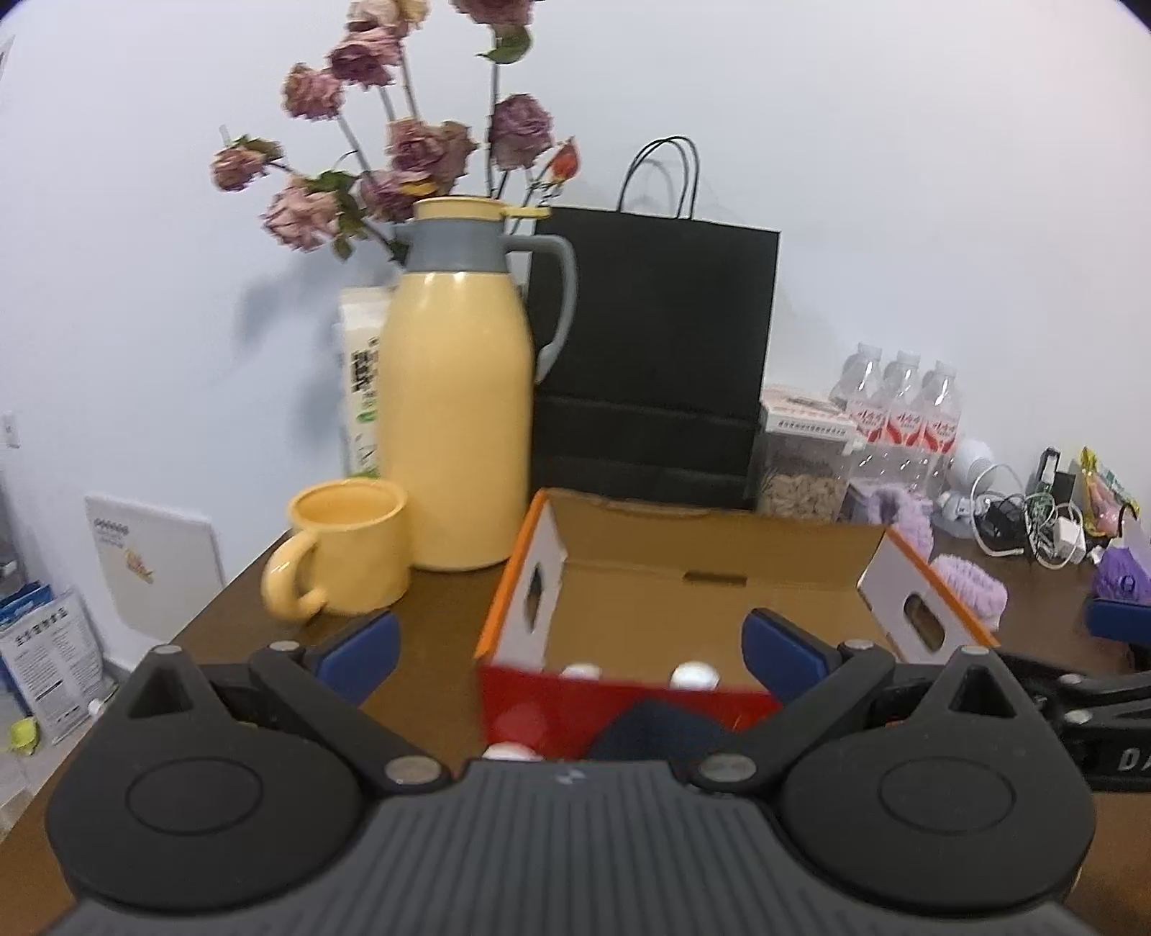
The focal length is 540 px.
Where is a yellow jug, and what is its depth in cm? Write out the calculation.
Position in the image: (453, 417)
Edge pixels: (377, 371), (532, 395)
Span in pixels = √((532 − 377)² + (395 − 371)²) = 157 px
Real span ≈ 13.1 cm
Distance = focal length × real span ÷ span in pixels = 540 × 13.1 ÷ 157 = 45.1 cm
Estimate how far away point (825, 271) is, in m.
0.582
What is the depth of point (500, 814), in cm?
5.1
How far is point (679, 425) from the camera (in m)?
0.551
